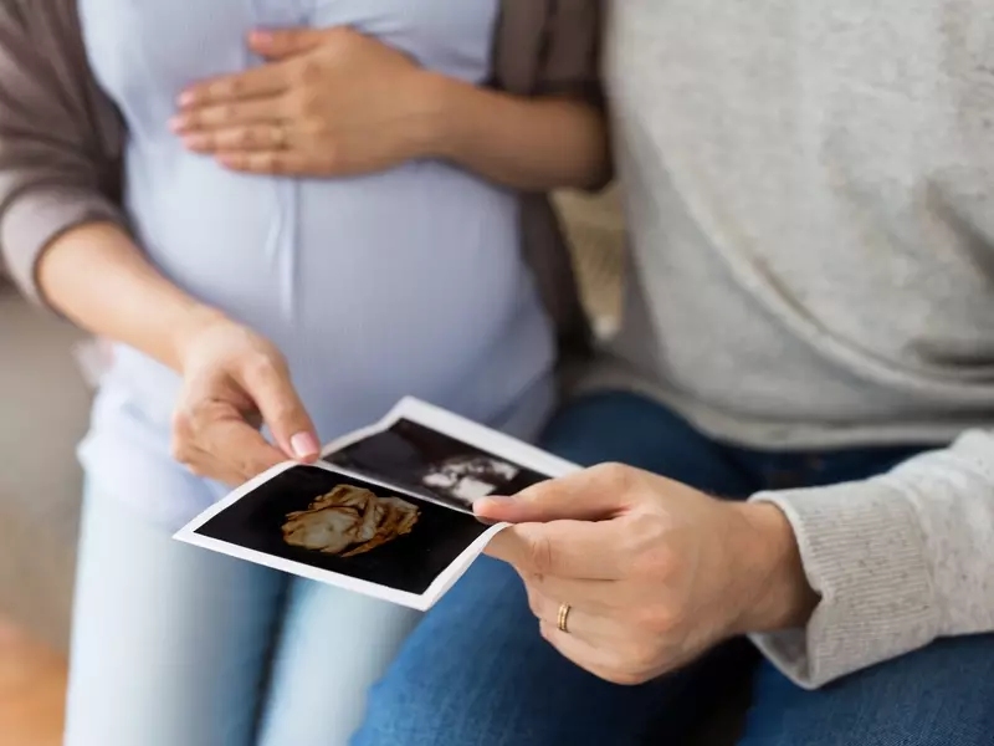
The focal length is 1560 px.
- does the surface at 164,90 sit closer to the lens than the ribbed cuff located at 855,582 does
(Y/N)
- N
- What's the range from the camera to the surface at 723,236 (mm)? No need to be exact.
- approximately 1040 mm
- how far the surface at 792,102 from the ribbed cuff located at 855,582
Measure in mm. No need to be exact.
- approximately 317 mm
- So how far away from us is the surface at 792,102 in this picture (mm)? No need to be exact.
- approximately 1003 mm
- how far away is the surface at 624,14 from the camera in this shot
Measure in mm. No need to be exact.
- approximately 1052 mm
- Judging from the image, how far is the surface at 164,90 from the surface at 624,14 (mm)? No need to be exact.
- approximately 311 mm
